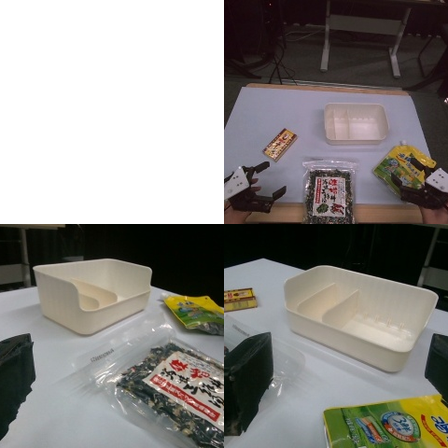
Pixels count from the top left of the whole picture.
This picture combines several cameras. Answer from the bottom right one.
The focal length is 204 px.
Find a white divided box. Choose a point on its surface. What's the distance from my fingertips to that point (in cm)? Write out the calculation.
Where the fingertips would meet: at (344, 347), depth ≈ 11.2 cm
White divided box: at (360, 315), depth ≈ 42.2 cm
Forward = object depth − fingertip depth = 42.2 − 11.2 = 31.0 cm
Right of the fingertips ≈ 5.7 cm
Down from the fingertips ≈ -4.7 cm
Straight-line distance = √(forward² + right² + down²) = √(31.0² + 5.7² + (-4.7)²) = 31.9 cm
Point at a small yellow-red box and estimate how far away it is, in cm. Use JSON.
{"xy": [225, 301], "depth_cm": 41.9}
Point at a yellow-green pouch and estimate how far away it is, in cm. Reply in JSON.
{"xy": [402, 424], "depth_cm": 21.6}
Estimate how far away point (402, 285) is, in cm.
36.0
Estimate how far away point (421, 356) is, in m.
0.343
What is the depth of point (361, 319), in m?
0.417
